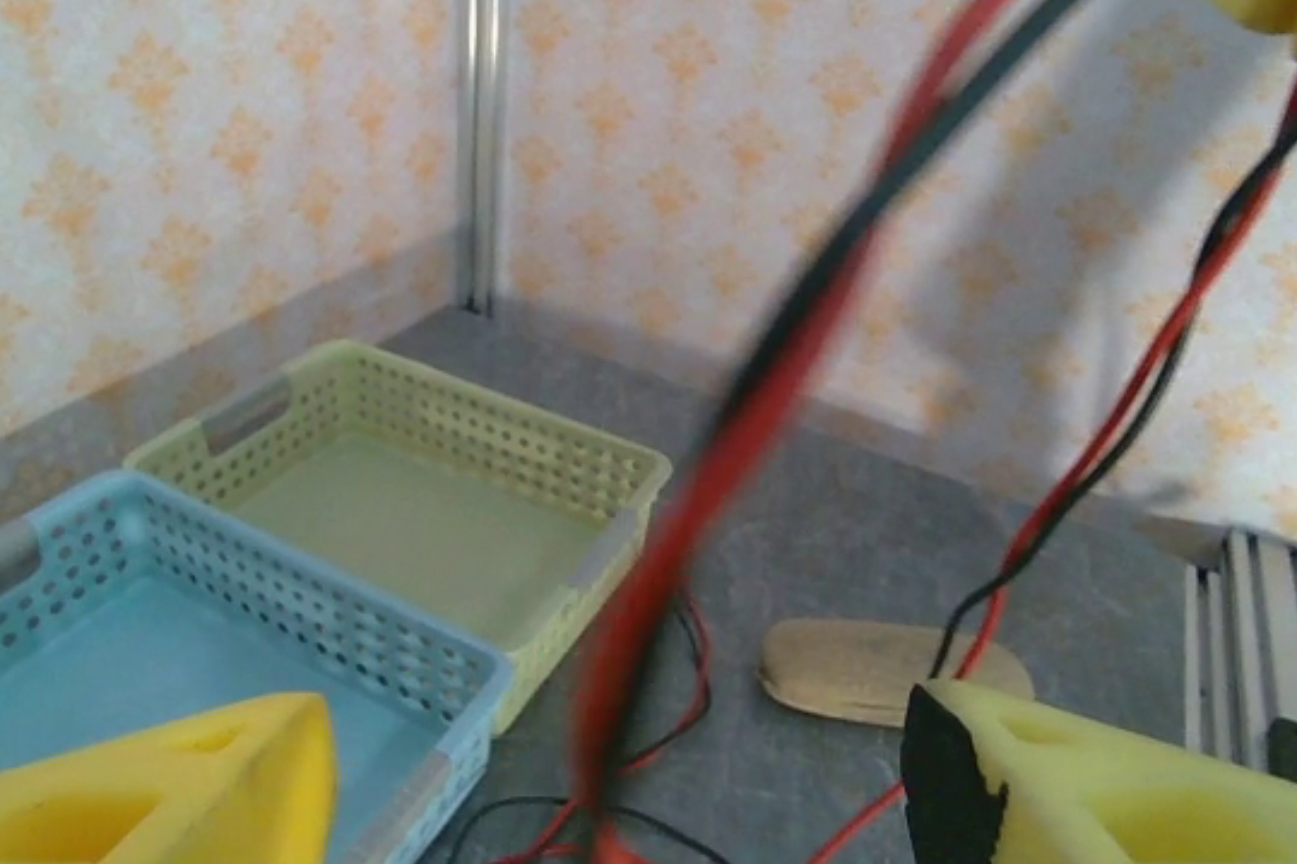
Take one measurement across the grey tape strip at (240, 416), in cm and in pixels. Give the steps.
Physical size ≈ 7.3 cm
Edges: (204, 438), (289, 387)
Size in pixels = √((289 − 204)² + (438 − 387)²) = 99 px
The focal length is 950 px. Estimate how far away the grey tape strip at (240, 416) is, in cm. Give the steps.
Distance = focal length × physical size / size in pixels = 950 × 7.3 / 99 = 70.1 cm
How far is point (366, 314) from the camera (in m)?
0.884
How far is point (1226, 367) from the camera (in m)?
0.724
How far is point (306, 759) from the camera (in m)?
0.089
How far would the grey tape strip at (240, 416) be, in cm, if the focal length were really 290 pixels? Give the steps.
Distance = focal length × physical size / size in pixels = 290 × 7.3 / 99 = 21.4 cm
